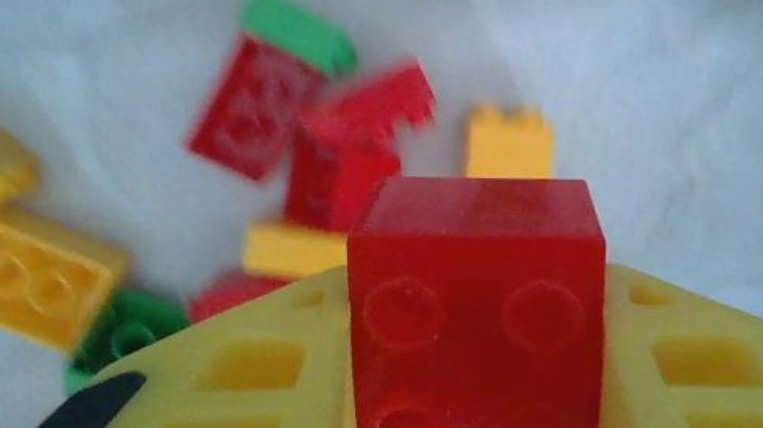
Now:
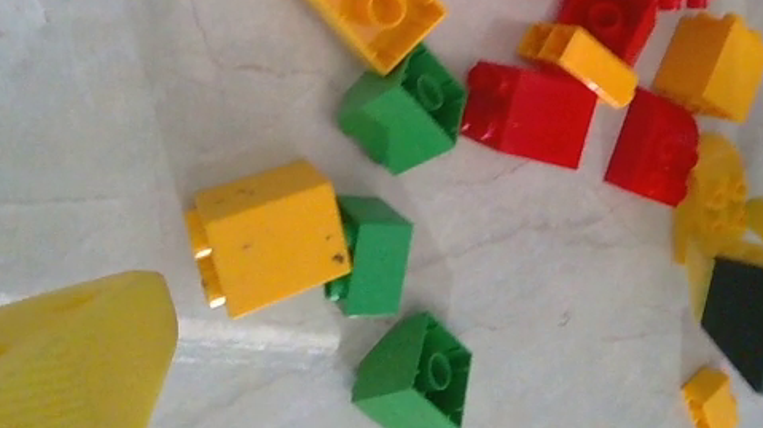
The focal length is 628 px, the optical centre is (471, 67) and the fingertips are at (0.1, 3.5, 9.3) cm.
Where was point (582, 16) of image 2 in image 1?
[301, 189]
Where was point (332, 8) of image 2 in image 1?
out of view
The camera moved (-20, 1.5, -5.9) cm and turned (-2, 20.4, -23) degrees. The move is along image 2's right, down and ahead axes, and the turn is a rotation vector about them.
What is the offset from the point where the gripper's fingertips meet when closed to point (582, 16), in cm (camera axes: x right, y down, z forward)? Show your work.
In image 1: (301, 189)
Lens distortion: small
Corrected for the turn = (301, 189) rotated by (2, -20.4, 23) degrees = (-10, 47)
Disparity in x = -10 - 582 = -592 px
Pixels from centre = -10 - 471 = -481 px
Depth = (focal length × move right - pixels from centre × move ahead) / disparity = (628 × (-20) - (-481) × (-5.9)) / (-592) = (-12560 - 2837.9) / (-592) = -15397.9 / (-592) = 26.0 cm
Right of the camera = (x - centre x) × depth / focal length = (582 - 471) × 26.0 / 628 = 4.6 cm
Down from the camera = (y - centre y) × depth / focal length = (16 - 67) × 26.0 / 628 = -2.1 cm
From the fingertips = (right, down, depth) - fingertips = (4.6, -2.1, 26.0) - (0.1, 3.5, 9.3) = (4.5, -5.6, 16.7) cm
Would closing now pinch that exact spot? no
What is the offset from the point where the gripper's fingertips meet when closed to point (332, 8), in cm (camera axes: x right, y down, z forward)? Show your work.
In image 1: out of view, so can't triangulate
Depth by eye ≈ 19.8 cm
Right of the camera = (x - centre x) × depth / focal length = (332 - 471) × 19.8 / 628 = -4.4 cm
Down from the camera = (y - centre y) × depth / focal length = (8 - 67) × 19.8 / 628 = -1.9 cm
From the fingertips = (right, down, depth) - fingertips = (-4.4, -1.9, 19.8) - (0.1, 3.5, 9.3) = (-4.5, -5.4, 10.5) cm
Would closing now pinch that exact spot? no
